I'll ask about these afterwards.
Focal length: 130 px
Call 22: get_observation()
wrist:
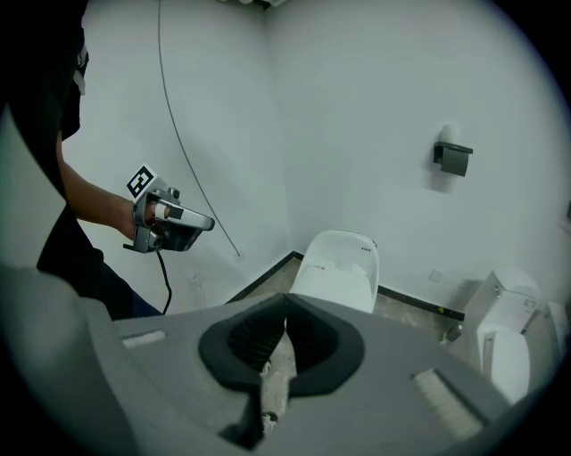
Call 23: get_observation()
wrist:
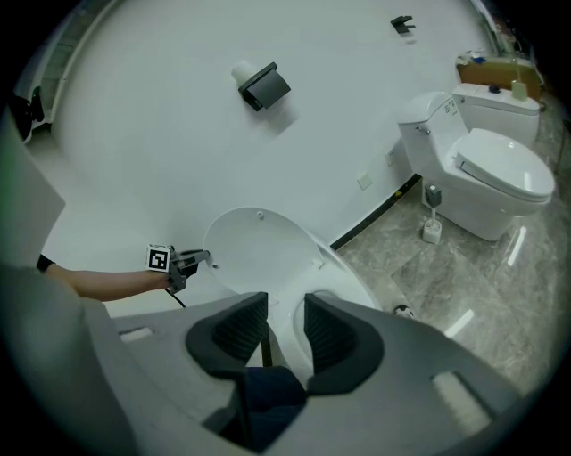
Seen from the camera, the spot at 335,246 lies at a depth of one hundred centimetres.
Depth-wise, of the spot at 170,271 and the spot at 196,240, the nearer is the spot at 170,271.
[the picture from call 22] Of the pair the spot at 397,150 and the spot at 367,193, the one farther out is the spot at 367,193.
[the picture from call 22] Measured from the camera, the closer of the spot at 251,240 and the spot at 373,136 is the spot at 373,136.
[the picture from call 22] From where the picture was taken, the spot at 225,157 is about seventy-seven centimetres away.
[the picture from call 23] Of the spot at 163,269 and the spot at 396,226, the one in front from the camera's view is the spot at 163,269.
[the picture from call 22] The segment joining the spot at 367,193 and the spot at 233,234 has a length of ninety-three centimetres.
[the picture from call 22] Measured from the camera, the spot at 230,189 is eighty-five centimetres away.
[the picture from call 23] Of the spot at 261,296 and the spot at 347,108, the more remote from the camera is the spot at 347,108.
